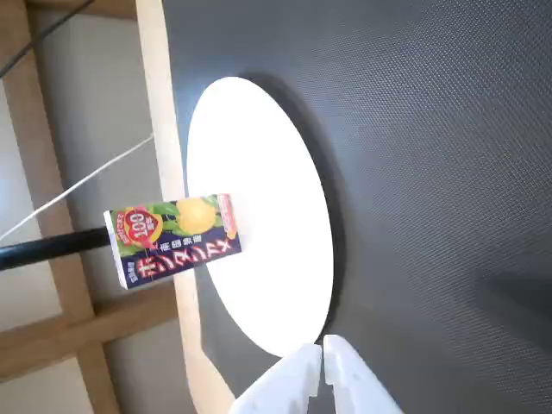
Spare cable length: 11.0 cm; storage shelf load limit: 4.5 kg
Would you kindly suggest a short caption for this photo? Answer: Japanese candy box beside a white disc
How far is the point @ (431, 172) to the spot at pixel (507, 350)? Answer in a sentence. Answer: Measured point to point, the point @ (431, 172) and the spot at pixel (507, 350) are 65 mm apart.
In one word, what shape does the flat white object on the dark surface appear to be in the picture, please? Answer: Oval
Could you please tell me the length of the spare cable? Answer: The spare cable is 11.0 cm long.
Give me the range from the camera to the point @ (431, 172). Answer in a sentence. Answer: Measured from the camera, the point @ (431, 172) is 146 mm away.
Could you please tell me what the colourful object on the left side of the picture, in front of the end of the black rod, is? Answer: It is a small candy box with Japanese writing and pictures of yellow fruit on it.
